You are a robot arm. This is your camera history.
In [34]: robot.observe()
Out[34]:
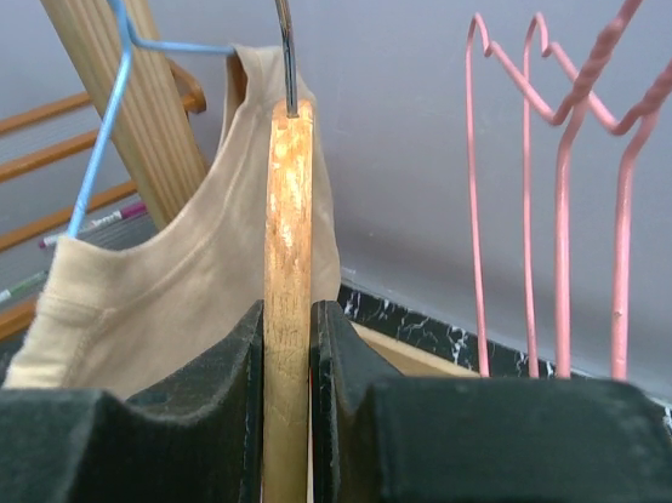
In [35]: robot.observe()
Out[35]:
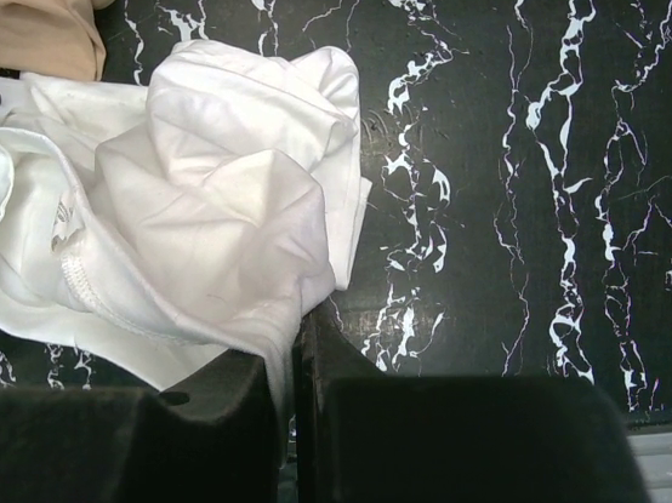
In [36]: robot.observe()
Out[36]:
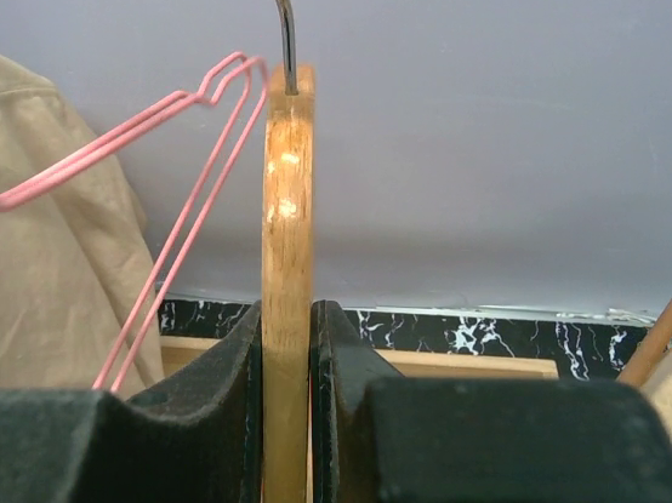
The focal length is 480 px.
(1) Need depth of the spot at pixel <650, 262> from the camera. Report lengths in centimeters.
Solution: 58 cm
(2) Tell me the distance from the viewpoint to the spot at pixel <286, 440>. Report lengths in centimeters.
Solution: 10 cm
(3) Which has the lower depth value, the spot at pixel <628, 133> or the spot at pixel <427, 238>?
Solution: the spot at pixel <628, 133>
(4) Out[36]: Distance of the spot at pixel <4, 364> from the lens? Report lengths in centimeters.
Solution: 34 cm
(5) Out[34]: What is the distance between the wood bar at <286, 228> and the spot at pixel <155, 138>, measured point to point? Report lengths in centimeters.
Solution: 20 cm
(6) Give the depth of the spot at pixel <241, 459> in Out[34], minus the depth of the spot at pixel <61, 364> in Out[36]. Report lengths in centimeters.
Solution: -32 cm
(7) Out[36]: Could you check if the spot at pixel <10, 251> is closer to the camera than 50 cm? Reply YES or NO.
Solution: YES
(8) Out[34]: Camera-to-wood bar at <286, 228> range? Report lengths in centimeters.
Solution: 11 cm
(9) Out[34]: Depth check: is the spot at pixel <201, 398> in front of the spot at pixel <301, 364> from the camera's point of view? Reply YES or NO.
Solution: YES
